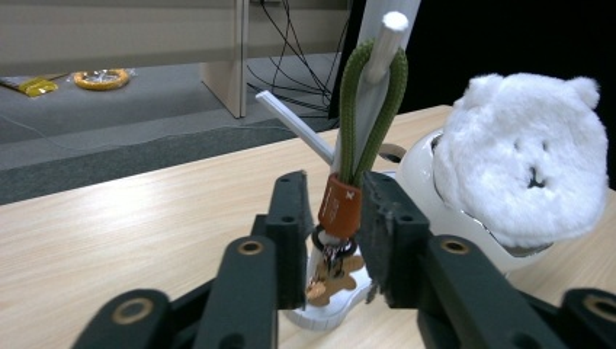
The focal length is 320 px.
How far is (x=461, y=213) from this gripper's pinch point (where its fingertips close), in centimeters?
15.0

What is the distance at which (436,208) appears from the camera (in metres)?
0.23

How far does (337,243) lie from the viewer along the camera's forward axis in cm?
18.4

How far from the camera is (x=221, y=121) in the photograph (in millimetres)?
1701

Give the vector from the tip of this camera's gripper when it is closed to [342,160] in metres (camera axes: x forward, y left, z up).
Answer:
(0.029, -0.006, 0.014)

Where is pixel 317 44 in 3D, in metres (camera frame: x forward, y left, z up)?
(1.745, -0.053, 0.722)

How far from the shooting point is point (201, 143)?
1514 mm

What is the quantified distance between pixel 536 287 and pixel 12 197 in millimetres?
1492

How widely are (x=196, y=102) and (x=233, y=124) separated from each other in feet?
1.04

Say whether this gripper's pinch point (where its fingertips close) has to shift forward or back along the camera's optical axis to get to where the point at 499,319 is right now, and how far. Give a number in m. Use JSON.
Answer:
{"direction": "back", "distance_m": 0.063}

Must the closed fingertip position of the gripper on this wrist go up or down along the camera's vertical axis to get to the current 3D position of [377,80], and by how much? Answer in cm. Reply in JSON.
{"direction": "up", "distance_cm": 4.4}

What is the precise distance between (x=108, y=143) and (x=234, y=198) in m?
1.37

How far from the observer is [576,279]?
310 millimetres

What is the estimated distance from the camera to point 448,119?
0.781 feet

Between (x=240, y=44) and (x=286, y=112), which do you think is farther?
(x=240, y=44)

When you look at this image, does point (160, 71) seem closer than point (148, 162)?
No

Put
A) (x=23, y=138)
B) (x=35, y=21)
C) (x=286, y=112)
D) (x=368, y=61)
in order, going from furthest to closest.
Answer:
(x=23, y=138) > (x=35, y=21) > (x=286, y=112) > (x=368, y=61)

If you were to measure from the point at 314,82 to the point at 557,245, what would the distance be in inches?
73.38

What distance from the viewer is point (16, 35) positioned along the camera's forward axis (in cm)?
111.1

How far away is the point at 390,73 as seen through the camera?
12.0 cm

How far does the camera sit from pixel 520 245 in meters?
0.23

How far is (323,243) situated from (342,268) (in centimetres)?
2.7

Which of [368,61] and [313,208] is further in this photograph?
[313,208]

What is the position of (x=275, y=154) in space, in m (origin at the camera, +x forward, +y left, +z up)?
(0.407, 0.042, 0.026)

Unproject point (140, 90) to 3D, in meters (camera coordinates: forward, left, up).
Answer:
(1.848, 0.988, 0.494)

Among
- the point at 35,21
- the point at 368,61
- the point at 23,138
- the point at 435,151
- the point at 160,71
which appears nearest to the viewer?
the point at 368,61

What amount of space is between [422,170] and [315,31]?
1.63 metres
